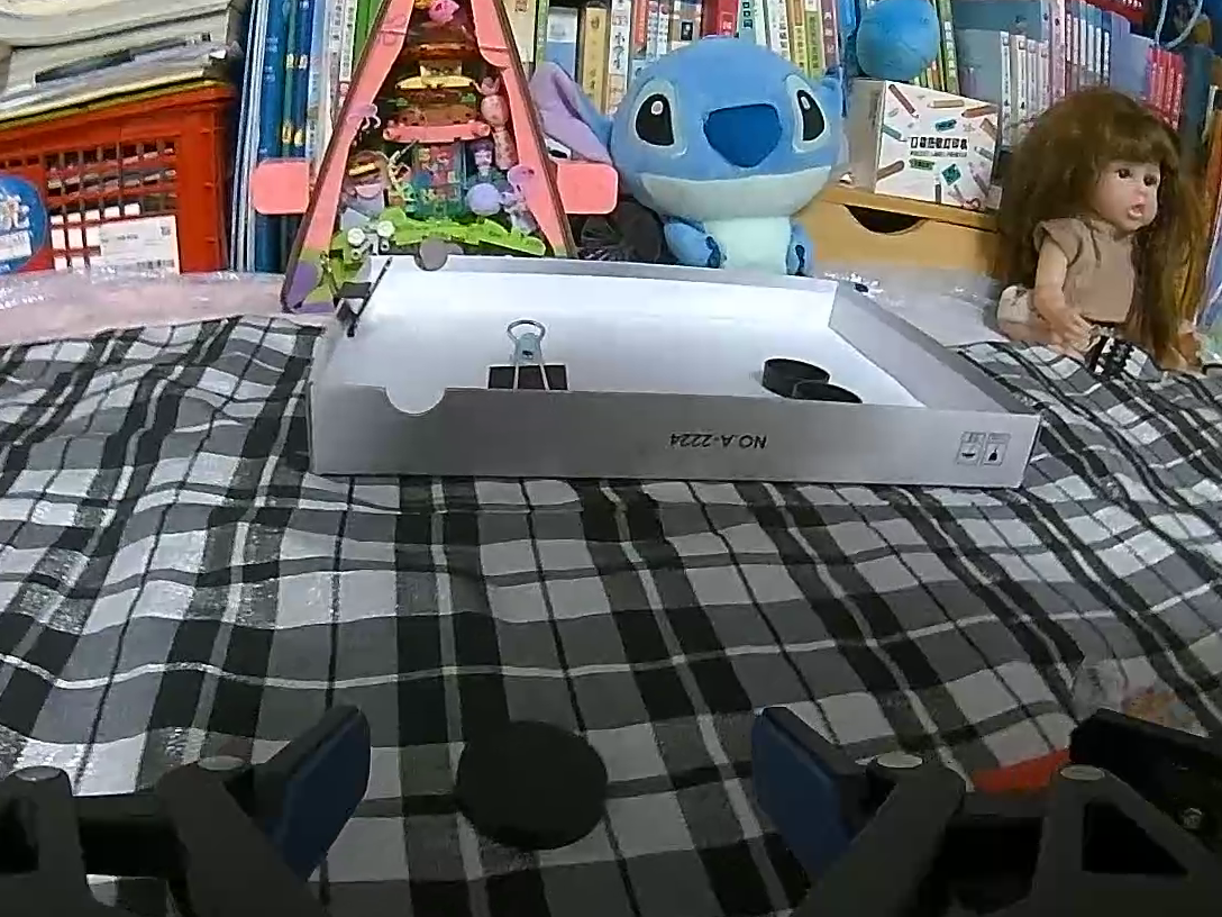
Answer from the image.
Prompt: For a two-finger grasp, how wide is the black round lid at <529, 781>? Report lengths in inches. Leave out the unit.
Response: 1.3

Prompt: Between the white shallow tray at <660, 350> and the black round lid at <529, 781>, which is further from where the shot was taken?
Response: white shallow tray

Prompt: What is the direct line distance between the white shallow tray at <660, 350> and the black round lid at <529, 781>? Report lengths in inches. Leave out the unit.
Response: 11.7

